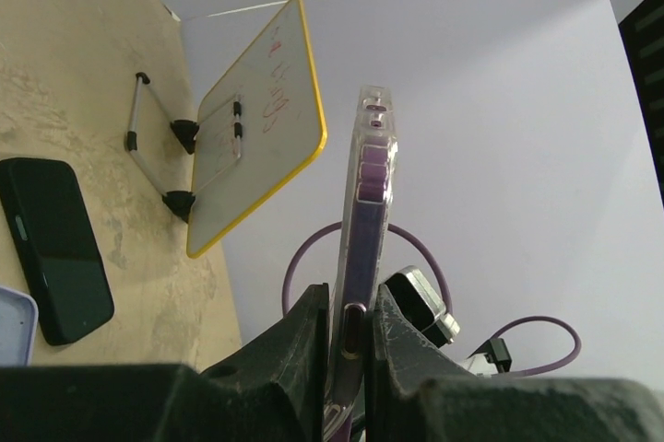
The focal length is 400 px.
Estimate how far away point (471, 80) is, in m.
0.833
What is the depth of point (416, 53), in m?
0.829
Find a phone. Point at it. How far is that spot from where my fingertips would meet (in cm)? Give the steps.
Where the fingertips would meet: pixel (351, 292), depth ≈ 14.8 cm
Phone: pixel (36, 181), depth ≈ 31.2 cm
Forward = object depth − fingertip depth = 31.2 − 14.8 = 16.4 cm
Right of the fingertips ≈ -26.0 cm
Down from the fingertips ≈ -5.9 cm
Total distance = √(forward² + right² + down²) = √(16.4² + (-26.0)² + (-5.9)²) = 31.3 cm
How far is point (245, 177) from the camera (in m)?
0.507
